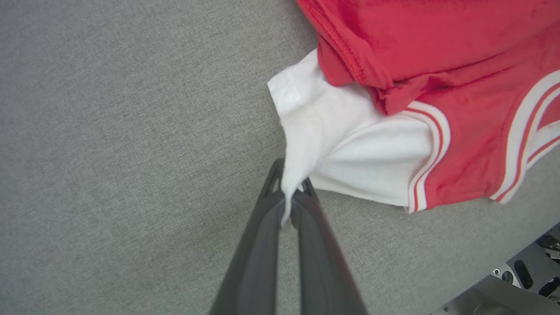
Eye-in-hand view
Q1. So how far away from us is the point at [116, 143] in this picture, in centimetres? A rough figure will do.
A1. approx. 15 centimetres

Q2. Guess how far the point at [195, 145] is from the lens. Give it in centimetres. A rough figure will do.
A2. approx. 15 centimetres

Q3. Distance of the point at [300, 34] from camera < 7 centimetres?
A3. no

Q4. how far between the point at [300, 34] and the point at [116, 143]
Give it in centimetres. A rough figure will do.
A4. approx. 16 centimetres

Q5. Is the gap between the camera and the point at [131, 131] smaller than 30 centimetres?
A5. yes

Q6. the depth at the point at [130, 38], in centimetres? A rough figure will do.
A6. approx. 16 centimetres

